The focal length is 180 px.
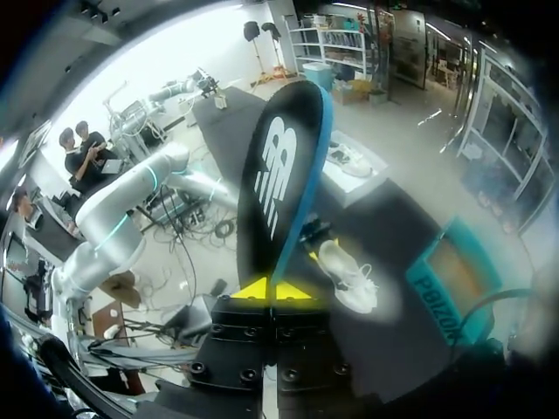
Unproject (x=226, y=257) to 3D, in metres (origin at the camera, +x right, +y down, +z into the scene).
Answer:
(-0.424, 0.409, 1.591)

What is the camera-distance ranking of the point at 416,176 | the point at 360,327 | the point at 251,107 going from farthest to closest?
the point at 416,176, the point at 251,107, the point at 360,327

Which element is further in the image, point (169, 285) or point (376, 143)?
point (376, 143)

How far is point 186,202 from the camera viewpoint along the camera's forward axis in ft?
6.295

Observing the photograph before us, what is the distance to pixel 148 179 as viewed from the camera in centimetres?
42.4

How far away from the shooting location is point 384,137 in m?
2.084

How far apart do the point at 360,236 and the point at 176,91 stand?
1.568 m

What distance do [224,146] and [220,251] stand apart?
37.23 inches

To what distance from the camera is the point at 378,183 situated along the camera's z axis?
2.452ft

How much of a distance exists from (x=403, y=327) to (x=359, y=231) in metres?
0.420

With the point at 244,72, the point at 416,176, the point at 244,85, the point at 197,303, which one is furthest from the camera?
the point at 244,85

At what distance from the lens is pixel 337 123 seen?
2439 mm

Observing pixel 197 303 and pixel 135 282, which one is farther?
pixel 135 282

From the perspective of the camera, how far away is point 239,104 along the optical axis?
5.432 ft

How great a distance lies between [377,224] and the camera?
664 millimetres

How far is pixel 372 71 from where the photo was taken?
2.291 metres

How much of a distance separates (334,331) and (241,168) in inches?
36.31

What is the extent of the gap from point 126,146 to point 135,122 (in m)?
0.375

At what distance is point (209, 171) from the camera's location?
235.0cm

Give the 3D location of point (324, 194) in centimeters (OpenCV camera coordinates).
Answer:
(22.7, -7.8, 80.3)

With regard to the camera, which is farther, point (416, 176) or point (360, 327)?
point (416, 176)

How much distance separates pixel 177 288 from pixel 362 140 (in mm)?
2794

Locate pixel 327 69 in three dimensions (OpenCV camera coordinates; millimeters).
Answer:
(1055, -2810, 2728)
